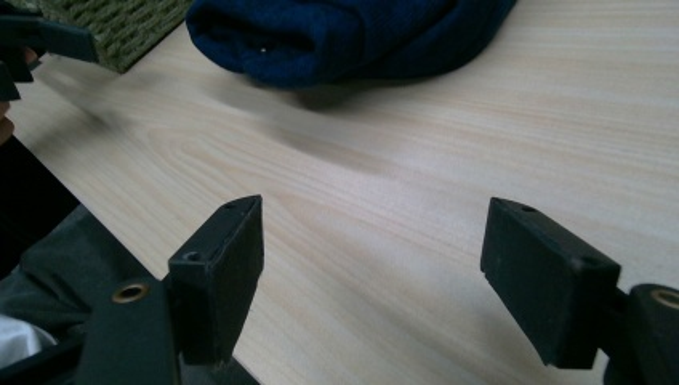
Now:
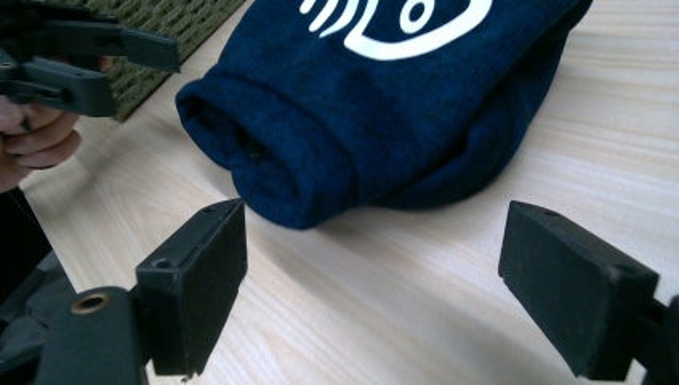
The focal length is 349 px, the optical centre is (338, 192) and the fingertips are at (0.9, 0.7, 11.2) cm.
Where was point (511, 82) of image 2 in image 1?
out of view
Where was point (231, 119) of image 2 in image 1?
[241, 21]
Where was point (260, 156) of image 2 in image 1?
[269, 50]
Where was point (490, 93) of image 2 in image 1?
out of view
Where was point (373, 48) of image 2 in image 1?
out of view
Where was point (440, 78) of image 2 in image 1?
out of view
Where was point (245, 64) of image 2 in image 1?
out of view
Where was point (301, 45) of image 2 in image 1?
out of view
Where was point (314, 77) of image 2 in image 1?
out of view
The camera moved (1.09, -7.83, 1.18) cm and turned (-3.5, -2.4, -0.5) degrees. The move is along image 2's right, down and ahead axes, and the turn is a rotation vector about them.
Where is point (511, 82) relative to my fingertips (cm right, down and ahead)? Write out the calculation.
Same point in image 1: out of view, so can't triangulate
Estimated depth ≈ 15.3 cm
Right of the camera = (x − centre x) × depth / focal length = (511 − 338) × 15.3 / 349 = 7.6 cm
Down from the camera = (y − centre y) × depth / focal length = (82 − 192) × 15.3 / 349 = -4.8 cm
Offset = (right, down, depth) − fingertips = (7.6, -4.8, 15.3) − (0.9, 0.7, 11.2) = (6.7, -5.5, 4.1) cm
Would the fingertips close on that exact spot? no
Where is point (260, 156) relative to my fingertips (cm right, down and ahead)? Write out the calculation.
Same point in image 1: (269, 50)
Lens distortion: small
With the camera's turn undone = (269, 50) rotated by (3.5, 2.4, 0.5) degrees = (284, 25)
Disparity in y = 25 − 156 = -131 px
Pixels from centre = 25 − 192 = -167 px
Depth = (focal length × move down − pixels from centre × move ahead) / disparity = (349 × (-7.83) − (-167) × 1.18) / (-131) = (-2732.67 − (-197.06)) / (-131) = -2535.61 / (-131) = 19.4 cm
Right of the camera = (x − centre x) × depth / focal length = (260 − 338) × 19.4 / 349 = -4.3 cm
Down from the camera = (y − centre y) × depth / focal length = (156 − 192) × 19.4 / 349 = -2.0 cm
Offset = (right, down, depth) − fingertips = (-4.3, -2.0, 19.4) − (0.9, 0.7, 11.2) = (-5.2, -2.7, 8.2) cm
Would the fingertips close on that exact spot? no
